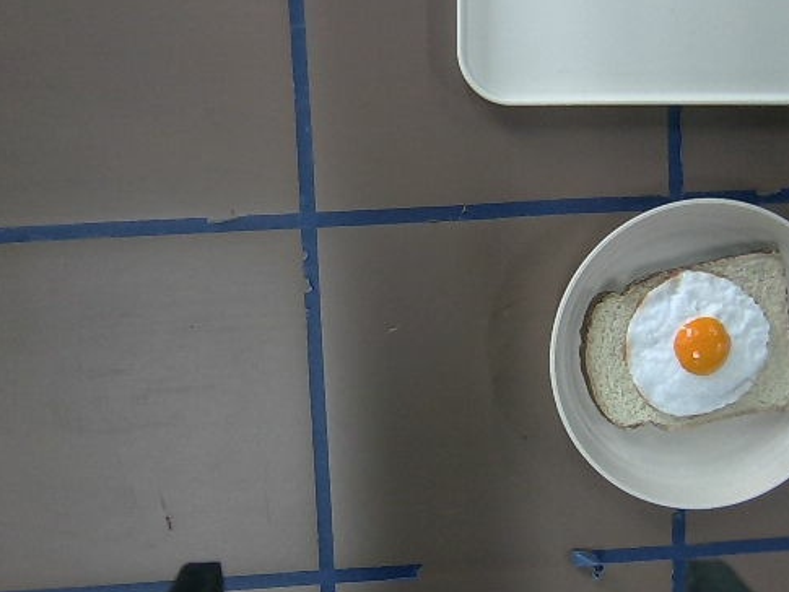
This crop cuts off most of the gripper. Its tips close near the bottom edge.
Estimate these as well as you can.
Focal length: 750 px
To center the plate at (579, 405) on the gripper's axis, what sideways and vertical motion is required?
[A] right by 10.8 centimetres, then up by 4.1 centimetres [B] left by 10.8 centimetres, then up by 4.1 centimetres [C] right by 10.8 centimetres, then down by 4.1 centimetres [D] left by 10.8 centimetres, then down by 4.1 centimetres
[C]

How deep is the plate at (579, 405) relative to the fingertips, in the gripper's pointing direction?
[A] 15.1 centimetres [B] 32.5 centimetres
[B]

